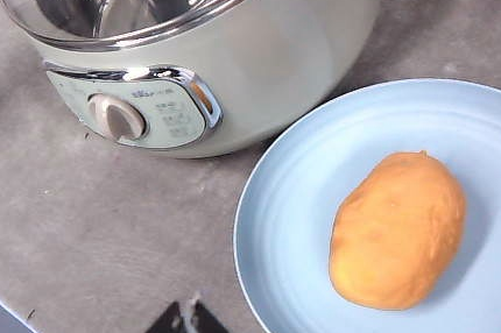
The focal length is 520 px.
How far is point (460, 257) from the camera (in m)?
0.30
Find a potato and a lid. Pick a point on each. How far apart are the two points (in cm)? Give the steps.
Potato: pixel (399, 226), depth ≈ 26.4 cm
Lid: pixel (119, 12), depth ≈ 42.5 cm
Difference in the image plane ≈ 23.3 cm
Depth difference = 42.5 - 26.4 = 16.1 cm
Distance = √(difference in the image plane² + depth difference²) = √(23.3² + 16.1²) = 28.3 cm
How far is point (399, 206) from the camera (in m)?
0.27
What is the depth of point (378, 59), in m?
0.38
